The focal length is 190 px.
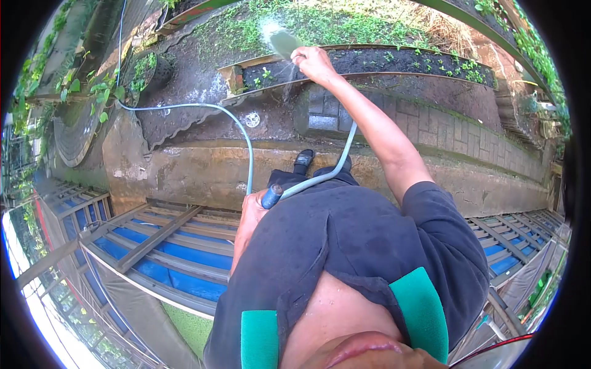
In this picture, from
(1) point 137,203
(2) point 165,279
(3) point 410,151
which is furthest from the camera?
(1) point 137,203

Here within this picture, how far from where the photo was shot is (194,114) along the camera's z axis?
1239 mm

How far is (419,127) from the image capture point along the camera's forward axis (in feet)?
3.782

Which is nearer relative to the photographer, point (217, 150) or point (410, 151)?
point (410, 151)

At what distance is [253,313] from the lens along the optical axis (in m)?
0.138

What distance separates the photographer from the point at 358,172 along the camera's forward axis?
49.66 inches

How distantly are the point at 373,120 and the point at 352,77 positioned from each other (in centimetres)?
114.3

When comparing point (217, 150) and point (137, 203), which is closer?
point (217, 150)

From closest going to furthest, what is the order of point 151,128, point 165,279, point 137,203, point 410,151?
point 410,151
point 165,279
point 151,128
point 137,203

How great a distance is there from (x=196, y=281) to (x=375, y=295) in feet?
2.793

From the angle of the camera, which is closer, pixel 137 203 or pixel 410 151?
pixel 410 151

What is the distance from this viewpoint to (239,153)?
1313 millimetres

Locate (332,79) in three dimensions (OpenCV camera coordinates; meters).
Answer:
(0.086, -0.199, 0.326)

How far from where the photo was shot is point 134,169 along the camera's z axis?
4.657 ft

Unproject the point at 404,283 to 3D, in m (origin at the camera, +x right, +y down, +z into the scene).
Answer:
(0.094, 0.084, 0.116)

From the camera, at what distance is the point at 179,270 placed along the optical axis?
0.735 metres

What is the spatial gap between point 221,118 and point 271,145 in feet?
1.510

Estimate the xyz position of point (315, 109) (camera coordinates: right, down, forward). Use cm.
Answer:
(18.0, -48.8, 121.3)

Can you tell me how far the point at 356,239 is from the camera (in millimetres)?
193

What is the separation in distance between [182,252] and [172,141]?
0.960m

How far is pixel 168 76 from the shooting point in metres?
1.093

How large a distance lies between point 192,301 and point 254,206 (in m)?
0.570

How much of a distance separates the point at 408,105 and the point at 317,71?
123.1 cm
